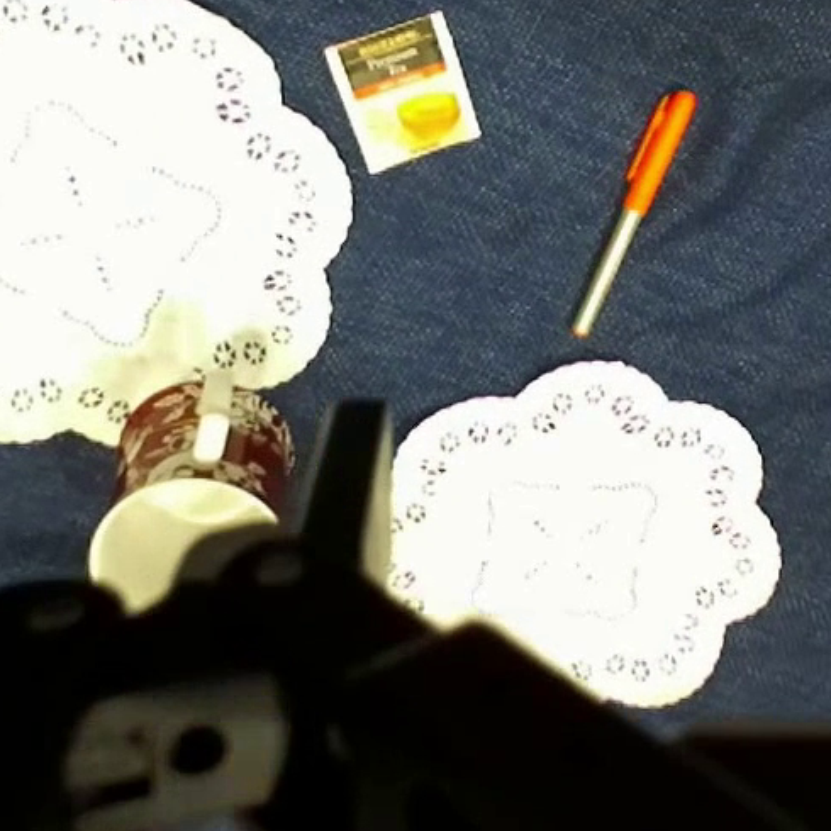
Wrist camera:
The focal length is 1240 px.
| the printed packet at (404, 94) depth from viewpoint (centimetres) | 59 |
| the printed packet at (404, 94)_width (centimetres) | 6 |
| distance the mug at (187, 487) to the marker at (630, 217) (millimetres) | 253 |
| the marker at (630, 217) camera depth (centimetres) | 63 |
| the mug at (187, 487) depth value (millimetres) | 565 |
